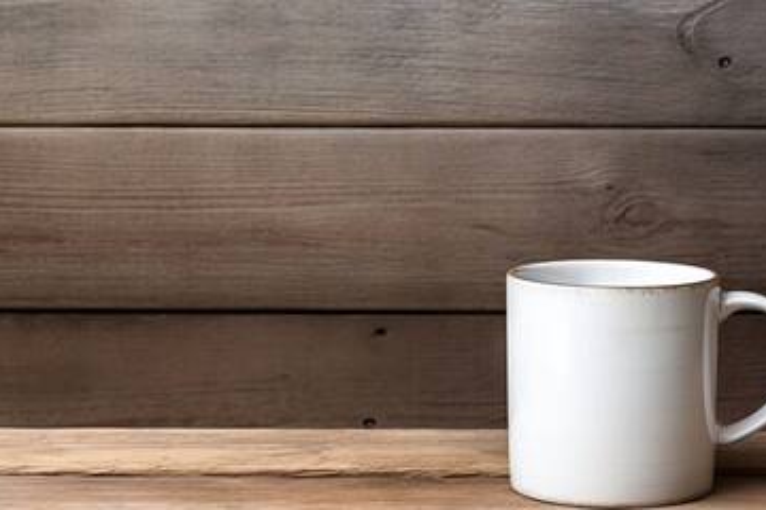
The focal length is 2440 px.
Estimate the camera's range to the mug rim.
I'd say 1013 mm.
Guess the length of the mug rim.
About 84 mm.
